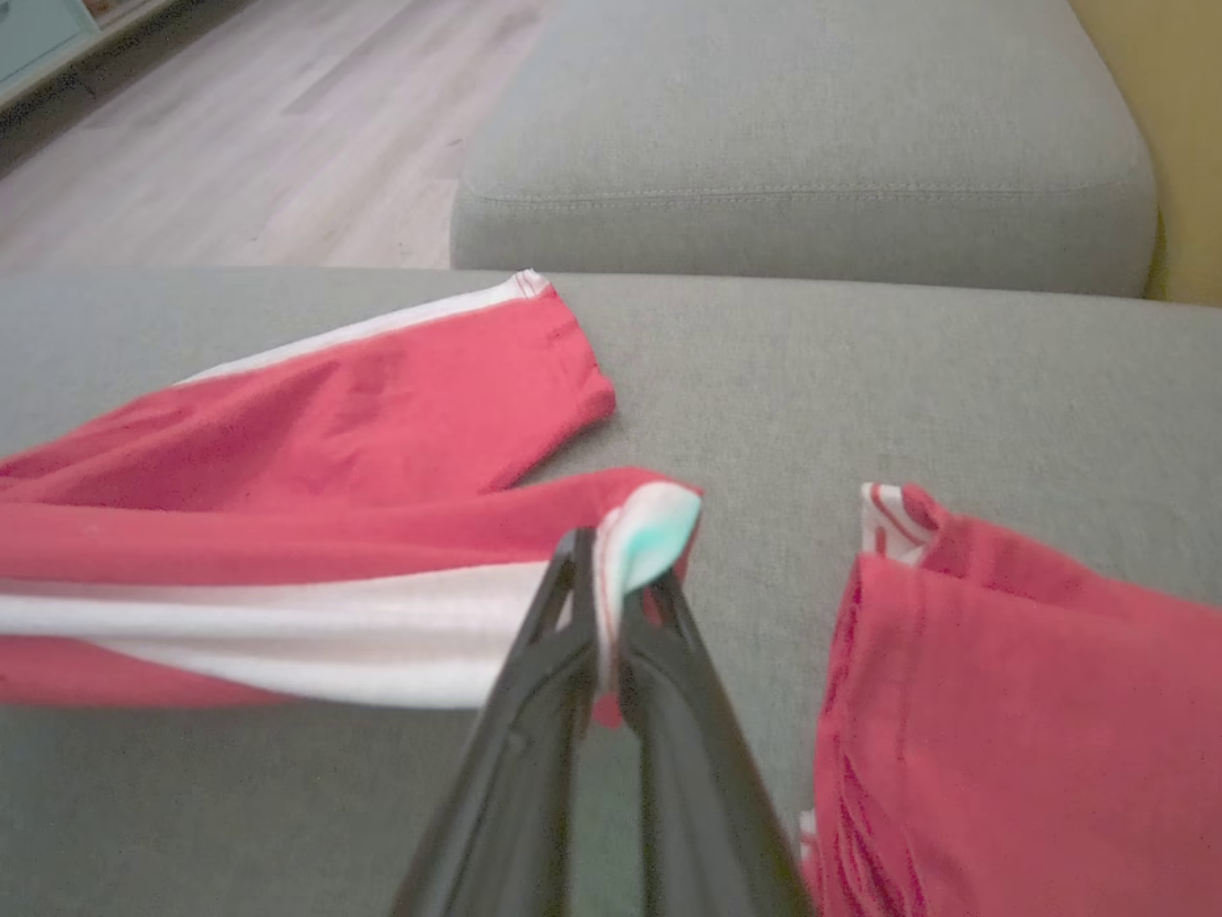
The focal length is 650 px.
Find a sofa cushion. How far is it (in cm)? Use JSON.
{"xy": [762, 124], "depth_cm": 49.2}
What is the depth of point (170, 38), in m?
2.18
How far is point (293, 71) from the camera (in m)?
1.76
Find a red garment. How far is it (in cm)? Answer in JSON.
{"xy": [1112, 750], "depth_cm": 15.6}
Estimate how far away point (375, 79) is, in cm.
162.4
